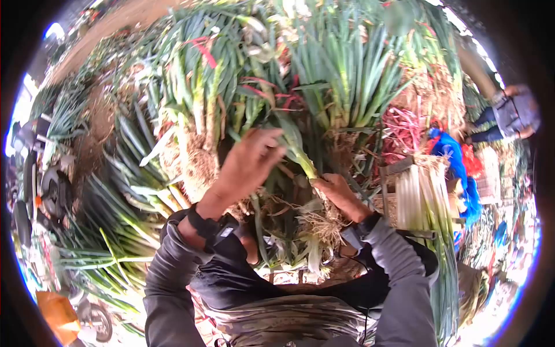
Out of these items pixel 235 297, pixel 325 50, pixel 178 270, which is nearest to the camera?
pixel 178 270

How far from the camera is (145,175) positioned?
2.214 ft

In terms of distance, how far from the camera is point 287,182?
74.0 cm

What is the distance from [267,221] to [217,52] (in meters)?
0.72

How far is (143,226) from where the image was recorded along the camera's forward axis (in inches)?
25.29

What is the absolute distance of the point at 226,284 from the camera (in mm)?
343

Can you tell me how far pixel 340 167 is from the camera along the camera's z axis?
28.61 inches

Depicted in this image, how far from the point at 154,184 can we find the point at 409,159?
1.05 m

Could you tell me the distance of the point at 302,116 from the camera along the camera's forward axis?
2.599ft

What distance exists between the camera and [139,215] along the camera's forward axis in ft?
2.18

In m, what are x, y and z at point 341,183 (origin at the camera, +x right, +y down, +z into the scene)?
(0.161, 0.010, 0.417)

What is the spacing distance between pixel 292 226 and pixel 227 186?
0.49m

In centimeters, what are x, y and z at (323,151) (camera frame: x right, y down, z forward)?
(20.1, -11.9, 73.8)

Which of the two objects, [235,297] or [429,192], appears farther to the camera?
[429,192]

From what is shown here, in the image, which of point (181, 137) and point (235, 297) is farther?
point (181, 137)

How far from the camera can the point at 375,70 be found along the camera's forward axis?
2.066ft

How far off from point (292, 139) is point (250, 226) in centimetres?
39.9

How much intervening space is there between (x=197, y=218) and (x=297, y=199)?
1.741 feet

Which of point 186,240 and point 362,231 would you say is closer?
point 186,240

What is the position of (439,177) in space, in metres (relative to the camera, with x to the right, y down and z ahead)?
(0.688, -0.005, 0.515)

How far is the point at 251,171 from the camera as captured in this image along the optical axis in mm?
275

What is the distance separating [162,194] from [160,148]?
202 millimetres

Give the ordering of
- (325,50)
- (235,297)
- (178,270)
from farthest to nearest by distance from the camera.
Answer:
(325,50) > (235,297) > (178,270)
